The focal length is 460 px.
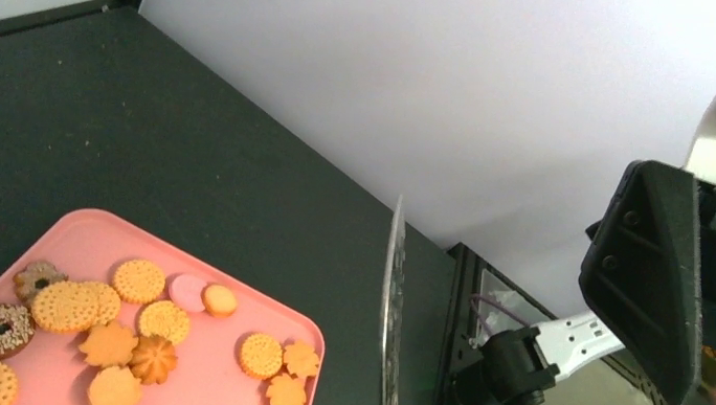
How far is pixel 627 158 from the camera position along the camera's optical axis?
2.296 feet

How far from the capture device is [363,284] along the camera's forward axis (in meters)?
0.65

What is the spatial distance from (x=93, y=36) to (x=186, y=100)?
0.488 feet

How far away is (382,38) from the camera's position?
0.70 metres

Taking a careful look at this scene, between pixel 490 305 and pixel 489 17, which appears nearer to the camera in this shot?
pixel 489 17

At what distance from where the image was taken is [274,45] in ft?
2.49

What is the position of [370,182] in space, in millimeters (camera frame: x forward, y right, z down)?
(849, 23, -37)

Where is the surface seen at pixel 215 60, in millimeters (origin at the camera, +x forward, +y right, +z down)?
(803, -250, -249)

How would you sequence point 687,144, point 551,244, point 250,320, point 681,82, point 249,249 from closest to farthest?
point 250,320 < point 249,249 < point 681,82 < point 687,144 < point 551,244

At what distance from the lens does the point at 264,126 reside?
2.428 ft

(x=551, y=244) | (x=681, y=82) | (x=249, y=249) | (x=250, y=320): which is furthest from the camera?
(x=551, y=244)

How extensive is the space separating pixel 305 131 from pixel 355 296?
0.34 m

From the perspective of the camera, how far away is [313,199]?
2.288ft

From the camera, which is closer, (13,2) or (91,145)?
(91,145)

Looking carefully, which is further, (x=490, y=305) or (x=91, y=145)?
(x=490, y=305)

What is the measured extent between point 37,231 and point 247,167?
272mm

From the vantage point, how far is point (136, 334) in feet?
1.43

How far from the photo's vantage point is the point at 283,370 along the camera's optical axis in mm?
493

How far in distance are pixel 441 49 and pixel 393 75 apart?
88 millimetres

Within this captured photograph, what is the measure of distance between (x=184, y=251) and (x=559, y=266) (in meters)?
0.66

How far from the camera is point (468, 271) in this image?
0.81m

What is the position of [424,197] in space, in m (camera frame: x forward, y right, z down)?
(0.835, 0.123, -0.010)

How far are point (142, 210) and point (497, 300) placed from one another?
591 millimetres
